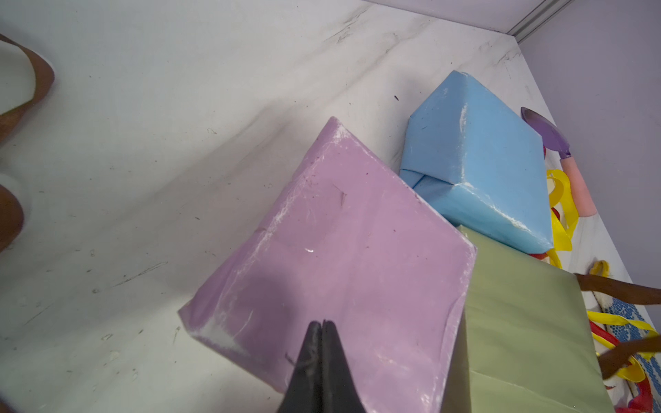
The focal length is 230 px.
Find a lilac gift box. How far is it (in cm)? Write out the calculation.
Pixel: (352, 255)
Endpoints: (260, 224), (447, 371)
Span in the image = √((447 − 260)² + (371 − 224)²) = 238 px
Physical span ≈ 13.1 cm
Depth = focal length × physical span ÷ span in the image = 230 × 13.1 ÷ 238 = 12.7 cm
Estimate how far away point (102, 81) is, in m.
0.171
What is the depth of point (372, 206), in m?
0.142
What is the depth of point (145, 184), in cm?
16.6
